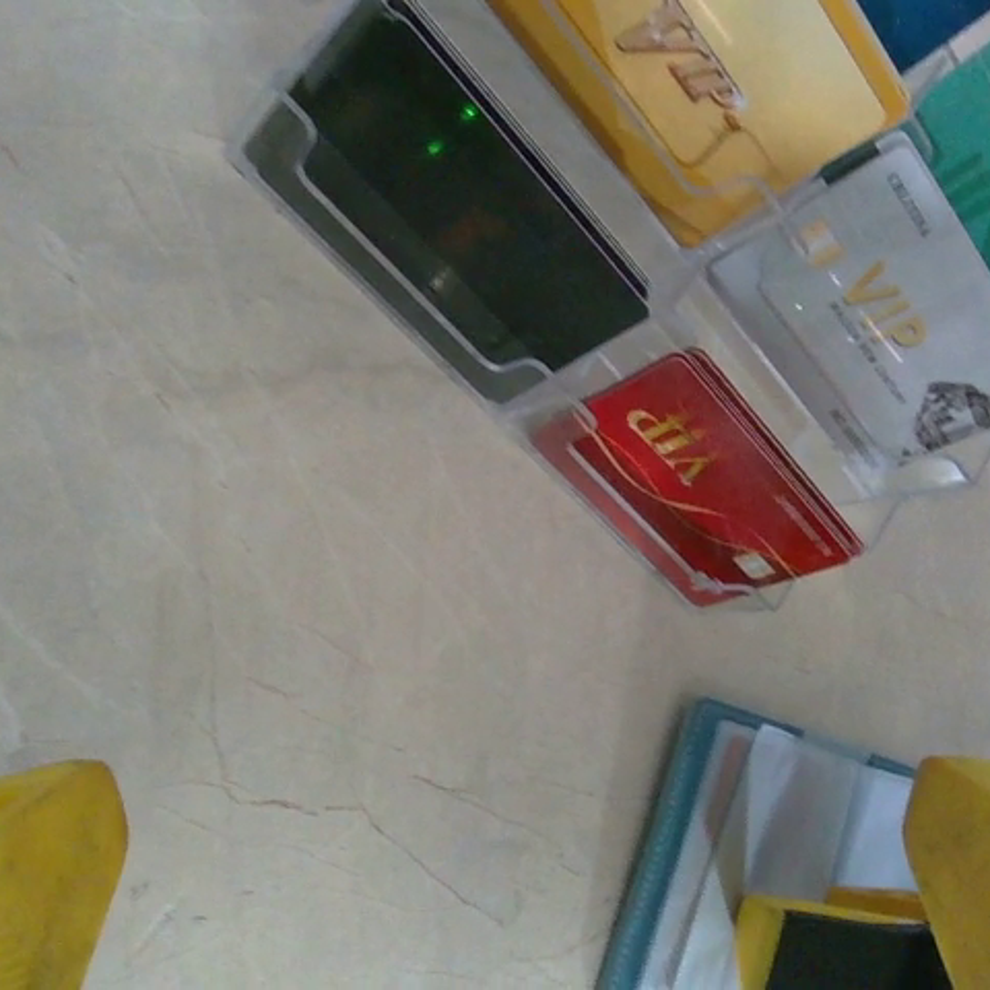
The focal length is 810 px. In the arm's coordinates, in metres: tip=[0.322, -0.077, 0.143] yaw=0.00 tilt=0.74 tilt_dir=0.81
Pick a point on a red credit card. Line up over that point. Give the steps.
Red credit card: pixel (689, 475)
Going straight down, the gripper lands at: (236, 668)
Offset right in the image ~ 0.113 m
Offset up in the image ~ 0.049 m
Image right, in the arm's axes = (cos(yaw), sin(yaw)) = (cos(0.00), sin(0.00)) = (1.000, 0.000)
Image up, in the arm's axes = (-sin(yaw), cos(yaw)) = (0.000, 1.000)
Move = offset right * image right + offset up * image up = 0.113 * (1.000, 0.000) + 0.049 * (0.000, 1.000) = (0.113, 0.049) m
New position = tip + move = (0.322, -0.077) + (0.113, 0.049) = (0.435, -0.028) m
Distance to move = sqrt(0.113**2 + 0.049**2) = 0.123 m
Lined up to begin with (within 0.02 m)? 0.123 >= 0.02, so no
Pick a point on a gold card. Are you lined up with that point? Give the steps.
Gold card: pixel (704, 93)
Going straight down, the gripper lands at: (236, 668)
Offset right in the image ~ 0.080 m
Offset up in the image ~ 0.130 m
Image right, in the arm's axes = (cos(yaw), sin(yaw)) = (cos(0.00), sin(0.00)) = (1.000, 0.000)
Image up, in the arm's axes = (-sin(yaw), cos(yaw)) = (0.000, 1.000)
Move = offset right * image right + offset up * image up = 0.080 * (1.000, 0.000) + 0.130 * (0.000, 1.000) = (0.080, 0.130) m
New position = tip + move = (0.322, -0.077) + (0.080, 0.130) = (0.402, 0.053) m
Distance to move = sqrt(0.080**2 + 0.130**2) = 0.153 m
Lined up (within 0.02 m)? 0.153 >= 0.02, so no
